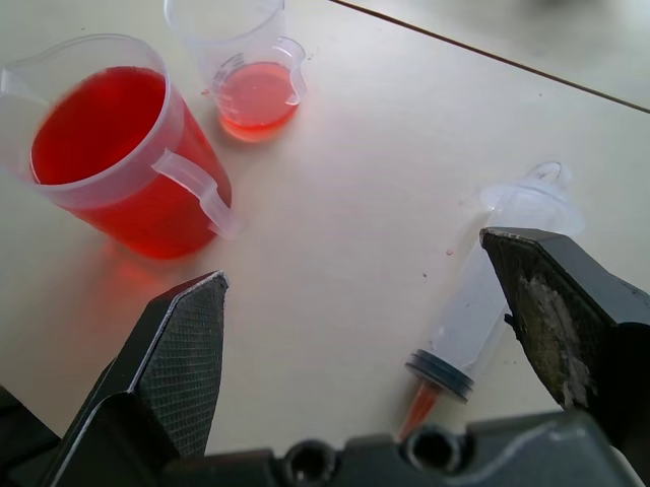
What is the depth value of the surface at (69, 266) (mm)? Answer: I'd say 255 mm.
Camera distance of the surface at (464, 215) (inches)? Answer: Around 9.9 in.
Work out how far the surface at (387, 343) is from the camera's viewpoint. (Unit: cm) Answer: I'd say 22.1 cm.
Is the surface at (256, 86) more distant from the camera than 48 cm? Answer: No
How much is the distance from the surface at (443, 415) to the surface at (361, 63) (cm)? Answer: My estimate is 24.8 cm.
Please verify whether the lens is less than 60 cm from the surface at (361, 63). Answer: Yes
